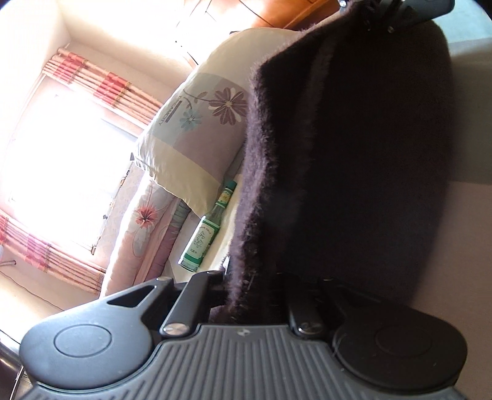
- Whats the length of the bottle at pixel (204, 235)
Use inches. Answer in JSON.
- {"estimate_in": 9.4}
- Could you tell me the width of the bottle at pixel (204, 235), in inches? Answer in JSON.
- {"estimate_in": 1.9}
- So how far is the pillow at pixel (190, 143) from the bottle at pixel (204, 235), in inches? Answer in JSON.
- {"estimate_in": 9.1}
